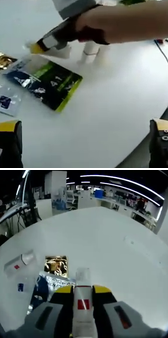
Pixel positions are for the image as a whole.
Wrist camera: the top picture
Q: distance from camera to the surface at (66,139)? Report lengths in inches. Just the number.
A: 7.5
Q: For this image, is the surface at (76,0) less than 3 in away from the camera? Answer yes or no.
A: No.
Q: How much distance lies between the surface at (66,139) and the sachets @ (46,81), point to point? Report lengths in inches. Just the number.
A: 5.0
